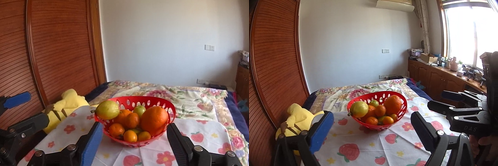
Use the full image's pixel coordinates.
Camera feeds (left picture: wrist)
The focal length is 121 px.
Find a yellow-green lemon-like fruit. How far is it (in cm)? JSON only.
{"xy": [108, 112], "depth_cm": 34.1}
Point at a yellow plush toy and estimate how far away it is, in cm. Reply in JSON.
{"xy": [67, 105], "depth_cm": 69.3}
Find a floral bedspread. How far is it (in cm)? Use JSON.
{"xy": [186, 96], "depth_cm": 113.8}
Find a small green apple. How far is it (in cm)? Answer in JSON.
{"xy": [139, 110], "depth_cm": 41.8}
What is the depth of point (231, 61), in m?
1.515
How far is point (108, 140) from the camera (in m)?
0.382
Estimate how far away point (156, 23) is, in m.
1.738
